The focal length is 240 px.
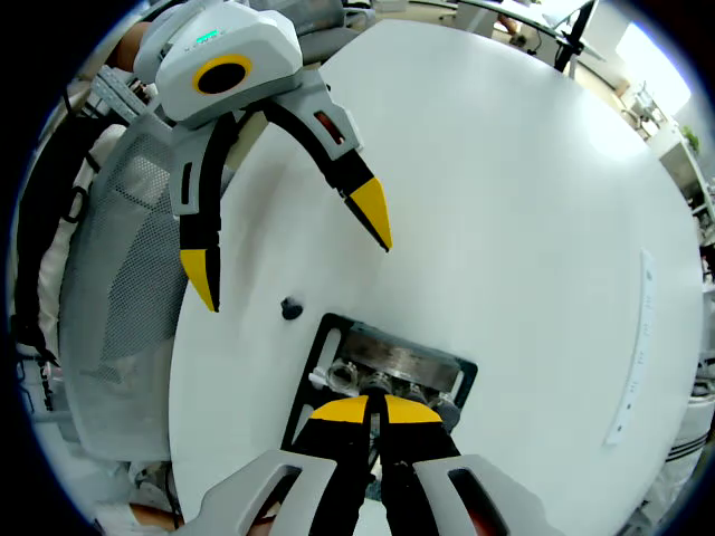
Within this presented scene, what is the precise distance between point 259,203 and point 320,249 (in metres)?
0.09

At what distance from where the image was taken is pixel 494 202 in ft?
0.67

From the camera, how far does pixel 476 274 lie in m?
0.20

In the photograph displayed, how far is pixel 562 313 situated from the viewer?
0.18 m

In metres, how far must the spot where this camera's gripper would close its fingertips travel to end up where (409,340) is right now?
0.07

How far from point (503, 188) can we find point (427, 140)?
0.318 feet

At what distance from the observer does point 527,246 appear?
19.5 cm

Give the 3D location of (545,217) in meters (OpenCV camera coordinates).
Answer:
(0.192, -0.071, 0.198)

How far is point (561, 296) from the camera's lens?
7.26 inches

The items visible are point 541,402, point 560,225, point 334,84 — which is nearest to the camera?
point 541,402

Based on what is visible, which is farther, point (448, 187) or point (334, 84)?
point (334, 84)

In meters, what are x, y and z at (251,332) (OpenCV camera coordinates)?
(-0.112, 0.048, 0.205)

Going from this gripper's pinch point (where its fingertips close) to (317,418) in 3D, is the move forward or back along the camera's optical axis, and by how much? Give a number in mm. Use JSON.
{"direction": "back", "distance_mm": 48}

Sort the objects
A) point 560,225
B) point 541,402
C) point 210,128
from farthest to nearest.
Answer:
point 560,225, point 541,402, point 210,128

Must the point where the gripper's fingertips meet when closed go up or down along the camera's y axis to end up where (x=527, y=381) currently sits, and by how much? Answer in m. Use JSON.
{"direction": "down", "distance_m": 0.034}

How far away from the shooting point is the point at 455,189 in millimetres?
210

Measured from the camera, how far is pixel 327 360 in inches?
7.63

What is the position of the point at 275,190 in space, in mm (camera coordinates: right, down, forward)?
(-99, -98, 225)

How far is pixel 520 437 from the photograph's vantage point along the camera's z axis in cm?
16.6

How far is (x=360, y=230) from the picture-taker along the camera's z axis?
0.691ft

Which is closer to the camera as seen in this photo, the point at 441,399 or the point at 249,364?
the point at 441,399

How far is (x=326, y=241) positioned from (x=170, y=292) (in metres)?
0.23

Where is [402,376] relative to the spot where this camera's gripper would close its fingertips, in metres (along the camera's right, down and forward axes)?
(0.018, 0.000, 0.019)

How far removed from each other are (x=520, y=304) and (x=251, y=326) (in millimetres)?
255

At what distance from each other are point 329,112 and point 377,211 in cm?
7.1

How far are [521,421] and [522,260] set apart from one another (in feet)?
0.53
